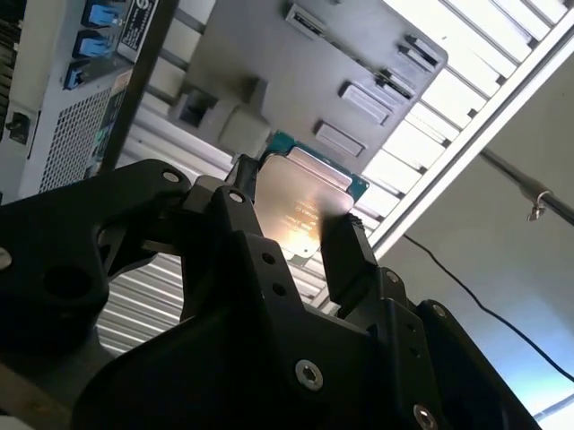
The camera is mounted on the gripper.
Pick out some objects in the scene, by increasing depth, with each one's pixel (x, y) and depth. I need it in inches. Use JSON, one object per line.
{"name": "gray metal server", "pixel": [64, 81], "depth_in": 8.4}
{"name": "metal pole", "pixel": [144, 65], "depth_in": 13.3}
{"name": "metal pole", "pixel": [542, 198], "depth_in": 21.0}

